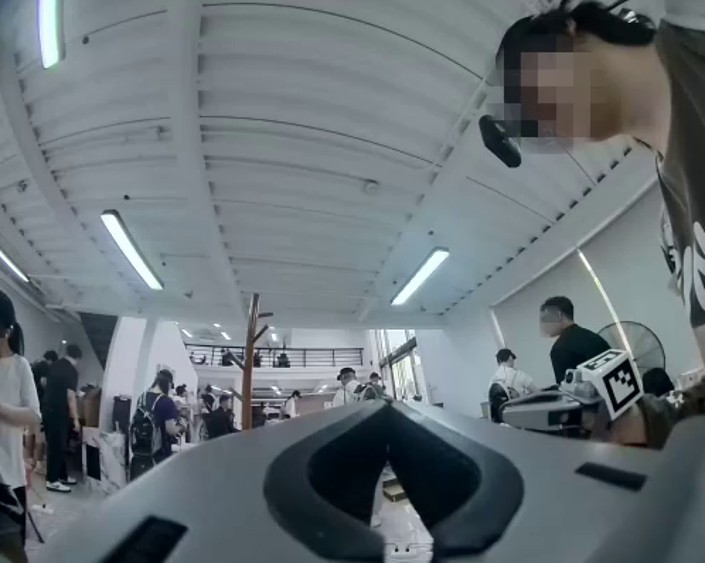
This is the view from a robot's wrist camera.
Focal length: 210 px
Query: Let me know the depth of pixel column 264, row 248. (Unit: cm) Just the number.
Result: 231
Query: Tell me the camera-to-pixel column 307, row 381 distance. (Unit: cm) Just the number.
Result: 541
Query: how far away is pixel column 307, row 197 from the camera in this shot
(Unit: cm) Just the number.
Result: 182
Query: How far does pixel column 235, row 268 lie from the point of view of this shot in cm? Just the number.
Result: 254
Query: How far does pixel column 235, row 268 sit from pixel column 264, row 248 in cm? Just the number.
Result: 56
